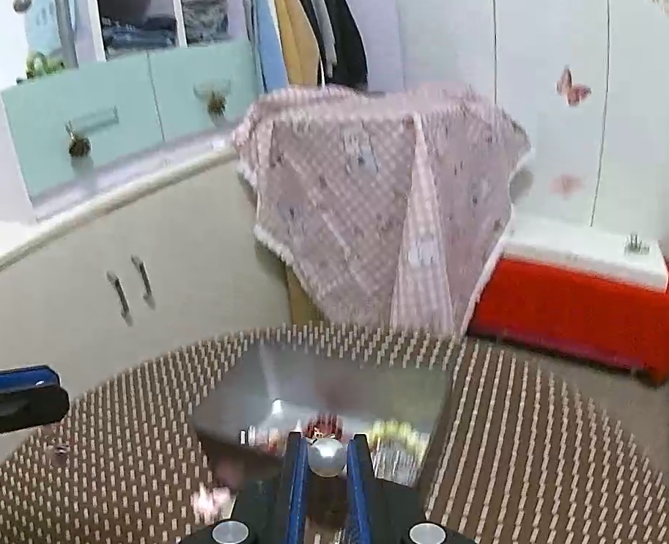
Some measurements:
<question>How far back from the lens is the metal box at pixel (251, 386)? Round it.</question>
<answer>The depth at the metal box at pixel (251, 386) is 32 cm.</answer>
<question>How far away from the viewer does the surface at (594, 325) sit? Round it.</question>
<answer>Looking through the camera, the surface at (594, 325) is about 125 cm away.</answer>
<question>depth from camera for the surface at (91, 476)
Round it.</question>
<answer>The image puts the surface at (91, 476) at a depth of 30 cm.</answer>
<question>The surface at (349, 199) or the surface at (590, 330), which one's closer?</question>
<answer>From the camera's viewpoint, the closer of the surface at (590, 330) and the surface at (349, 199) is the surface at (349, 199).</answer>
